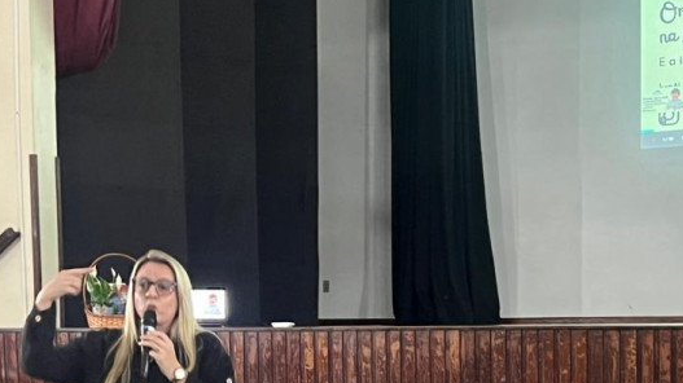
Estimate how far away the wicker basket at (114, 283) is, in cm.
639.1
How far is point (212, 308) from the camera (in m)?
7.828
